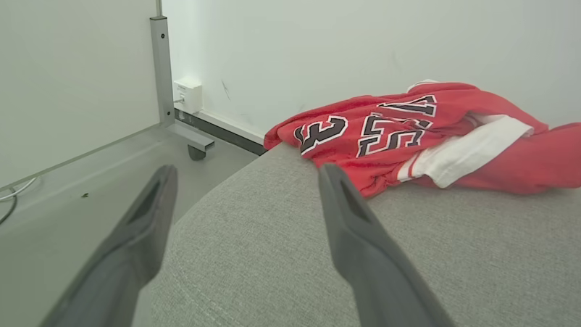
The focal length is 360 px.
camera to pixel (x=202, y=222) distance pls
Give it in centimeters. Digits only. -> 32.1
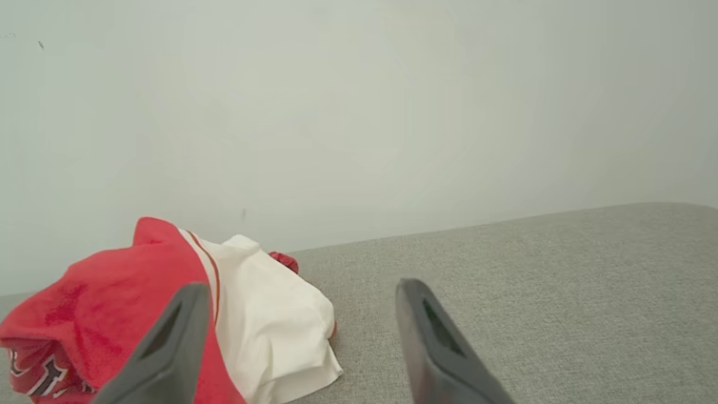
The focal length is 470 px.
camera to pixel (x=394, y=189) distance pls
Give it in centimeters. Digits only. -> 62.1
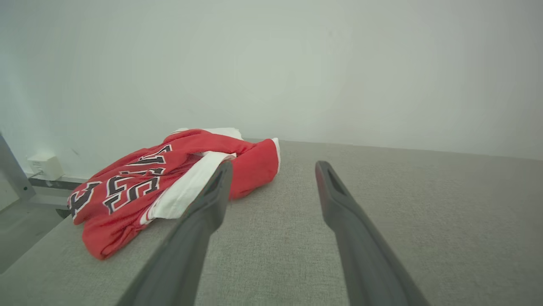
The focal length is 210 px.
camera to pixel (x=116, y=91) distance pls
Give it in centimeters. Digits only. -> 63.1
